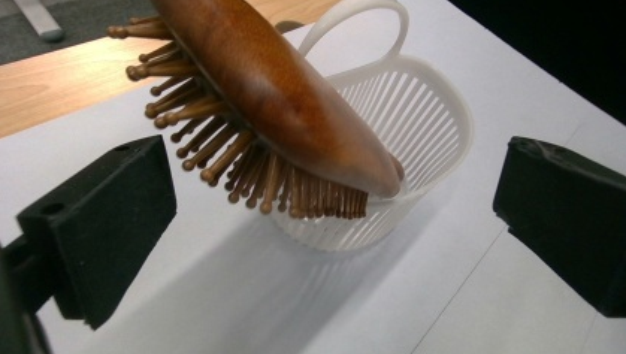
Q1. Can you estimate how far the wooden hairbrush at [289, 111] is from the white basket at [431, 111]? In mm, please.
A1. 193 millimetres

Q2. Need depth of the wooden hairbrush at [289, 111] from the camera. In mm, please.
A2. 63 millimetres

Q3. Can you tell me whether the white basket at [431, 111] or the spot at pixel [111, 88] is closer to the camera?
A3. The white basket at [431, 111]

